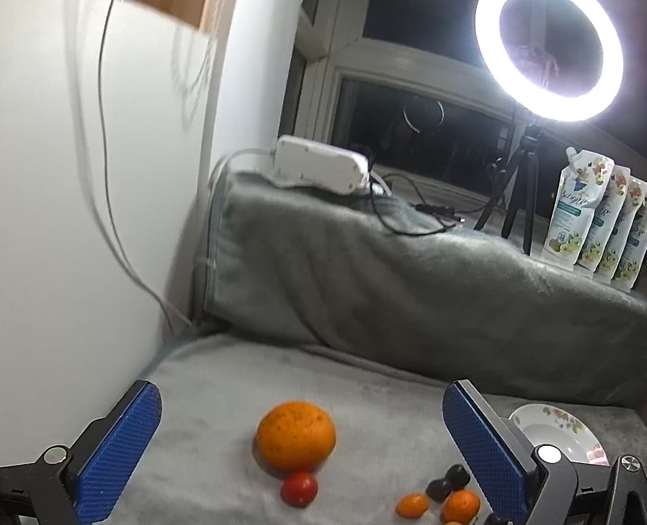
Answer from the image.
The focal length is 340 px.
[INFO] Euclidean distance the tripod located at (530, 160) to the raised blanket-covered ledge located at (418, 294): 29.8cm
[INFO] range the grey blanket located at (210, 513) to the white power strip located at (320, 170): 39.7cm
[INFO] farther target (the point at (159, 374), the tripod located at (530, 160)): the tripod located at (530, 160)
[INFO] nearer the camera, the white power strip located at (320, 170) or the small red tomato located at (298, 489): the small red tomato
[INFO] the big orange located at (296, 435)–the small red tomato located at (298, 489) distance: 4.9cm
